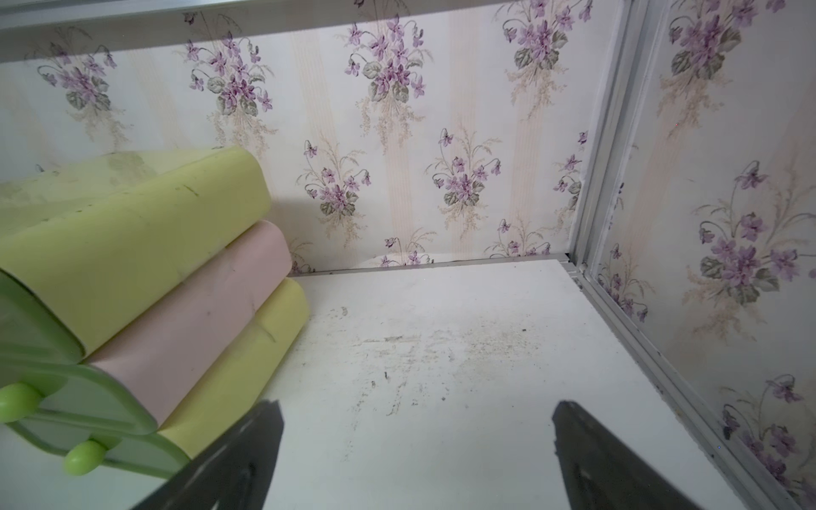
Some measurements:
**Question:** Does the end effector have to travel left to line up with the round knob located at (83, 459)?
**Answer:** yes

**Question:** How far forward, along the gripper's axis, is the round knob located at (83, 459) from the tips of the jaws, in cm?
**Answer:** around 7.5 centimeters

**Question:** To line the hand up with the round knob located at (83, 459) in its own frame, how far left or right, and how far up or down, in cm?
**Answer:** 27.0 centimeters to the left, then 15.8 centimeters down

